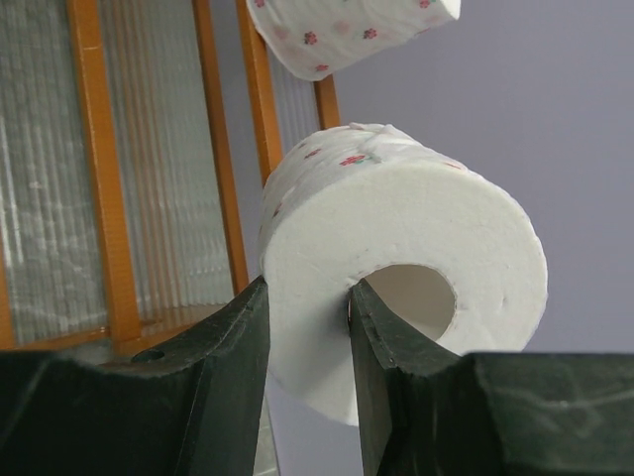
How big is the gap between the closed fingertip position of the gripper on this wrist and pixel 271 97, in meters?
0.165

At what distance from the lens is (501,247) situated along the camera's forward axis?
13.7cm

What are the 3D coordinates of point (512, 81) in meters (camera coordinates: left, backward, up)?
(-0.193, -0.397, 0.158)

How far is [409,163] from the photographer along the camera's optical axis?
12.4 centimetres

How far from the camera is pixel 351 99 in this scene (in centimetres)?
49.8

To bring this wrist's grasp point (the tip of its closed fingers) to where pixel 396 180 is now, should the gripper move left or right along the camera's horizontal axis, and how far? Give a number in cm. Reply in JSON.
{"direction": "right", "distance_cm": 2.8}

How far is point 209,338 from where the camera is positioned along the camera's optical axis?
85mm

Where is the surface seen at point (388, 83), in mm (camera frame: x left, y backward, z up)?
(-78, -468, 183)

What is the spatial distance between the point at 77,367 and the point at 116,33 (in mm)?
579

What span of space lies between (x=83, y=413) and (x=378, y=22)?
25.7cm

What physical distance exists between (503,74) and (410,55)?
10.8 centimetres

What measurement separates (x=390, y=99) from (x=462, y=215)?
374 millimetres

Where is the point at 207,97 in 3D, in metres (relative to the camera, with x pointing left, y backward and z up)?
(0.123, -0.408, 0.145)

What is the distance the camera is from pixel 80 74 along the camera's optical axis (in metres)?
0.296

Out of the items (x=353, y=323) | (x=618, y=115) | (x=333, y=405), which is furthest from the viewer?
(x=618, y=115)

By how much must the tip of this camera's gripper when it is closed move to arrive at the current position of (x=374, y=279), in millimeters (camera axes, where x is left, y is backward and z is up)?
(-27, -15, 0)

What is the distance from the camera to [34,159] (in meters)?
0.397

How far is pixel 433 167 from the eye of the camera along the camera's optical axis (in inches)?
4.89

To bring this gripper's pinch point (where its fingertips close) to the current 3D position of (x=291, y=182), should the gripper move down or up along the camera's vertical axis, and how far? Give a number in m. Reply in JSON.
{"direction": "up", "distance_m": 0.040}

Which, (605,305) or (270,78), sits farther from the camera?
(605,305)

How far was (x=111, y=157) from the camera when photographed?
304mm

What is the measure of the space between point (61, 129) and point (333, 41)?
33.8cm

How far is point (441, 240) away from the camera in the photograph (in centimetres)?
13.4

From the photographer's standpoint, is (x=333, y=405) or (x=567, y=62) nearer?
(x=333, y=405)

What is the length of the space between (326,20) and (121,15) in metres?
0.397

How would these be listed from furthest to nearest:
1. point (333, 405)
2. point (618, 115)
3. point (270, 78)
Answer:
point (618, 115) > point (270, 78) > point (333, 405)

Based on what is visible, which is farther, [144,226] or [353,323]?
[144,226]
